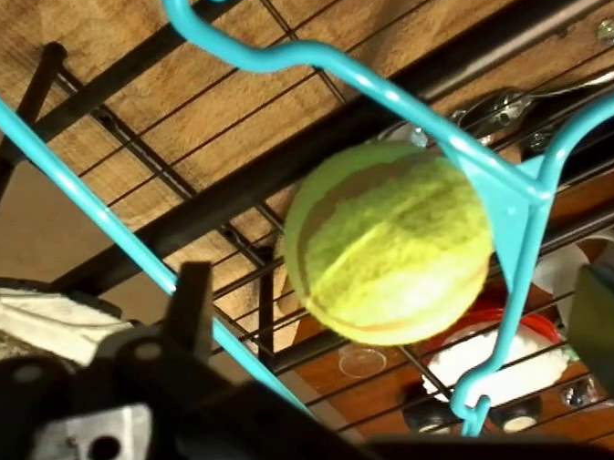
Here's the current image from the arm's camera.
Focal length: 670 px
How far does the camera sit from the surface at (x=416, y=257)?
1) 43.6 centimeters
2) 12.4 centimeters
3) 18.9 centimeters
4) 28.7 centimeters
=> 3
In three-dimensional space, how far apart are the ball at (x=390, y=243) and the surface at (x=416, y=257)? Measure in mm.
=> 8 millimeters
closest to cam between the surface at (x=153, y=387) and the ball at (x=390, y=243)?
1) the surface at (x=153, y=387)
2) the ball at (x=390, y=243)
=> 1
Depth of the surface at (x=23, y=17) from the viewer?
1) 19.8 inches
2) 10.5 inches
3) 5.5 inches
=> 1
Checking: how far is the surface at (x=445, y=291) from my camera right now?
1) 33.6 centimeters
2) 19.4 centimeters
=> 2
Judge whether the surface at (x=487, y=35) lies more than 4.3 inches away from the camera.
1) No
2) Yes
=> 2
